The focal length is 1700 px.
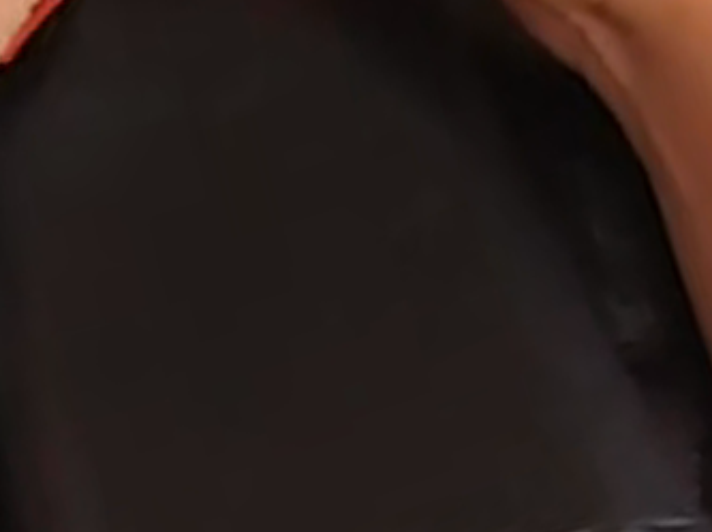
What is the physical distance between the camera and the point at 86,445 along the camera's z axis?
25.1 cm

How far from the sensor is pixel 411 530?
244 millimetres

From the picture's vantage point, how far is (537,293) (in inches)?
10.63

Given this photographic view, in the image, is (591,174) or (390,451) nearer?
(390,451)

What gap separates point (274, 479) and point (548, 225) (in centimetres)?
6.7

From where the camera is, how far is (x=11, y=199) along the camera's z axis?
10.72 inches

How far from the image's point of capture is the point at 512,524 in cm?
24.4

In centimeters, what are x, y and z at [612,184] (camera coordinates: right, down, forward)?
(4.6, -1.5, 30.9)

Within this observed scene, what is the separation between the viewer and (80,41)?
289 mm

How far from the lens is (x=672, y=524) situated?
0.25 m

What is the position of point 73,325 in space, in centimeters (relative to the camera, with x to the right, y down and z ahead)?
(-4.4, 0.9, 26.1)

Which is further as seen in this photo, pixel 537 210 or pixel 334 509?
pixel 537 210

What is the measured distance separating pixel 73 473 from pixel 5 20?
0.231 ft

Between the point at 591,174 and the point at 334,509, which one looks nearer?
the point at 334,509

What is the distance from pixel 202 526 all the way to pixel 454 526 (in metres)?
0.04

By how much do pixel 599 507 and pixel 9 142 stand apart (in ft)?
0.36

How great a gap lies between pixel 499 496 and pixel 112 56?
0.10 m

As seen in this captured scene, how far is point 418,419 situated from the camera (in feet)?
0.84

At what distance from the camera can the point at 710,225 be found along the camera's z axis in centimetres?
28.9

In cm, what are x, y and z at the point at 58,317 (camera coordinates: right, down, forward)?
(-4.6, 0.8, 26.2)

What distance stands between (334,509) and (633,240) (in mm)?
91
